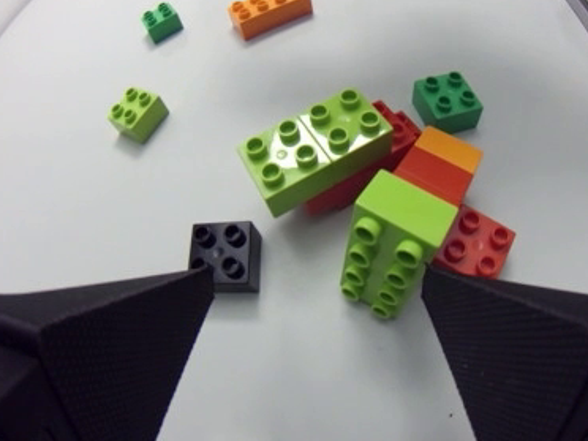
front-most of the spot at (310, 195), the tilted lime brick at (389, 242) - the tilted lime brick at (389, 242)
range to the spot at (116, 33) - 0.309 m
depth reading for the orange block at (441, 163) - 0.148 m
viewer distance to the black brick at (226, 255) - 0.164 m
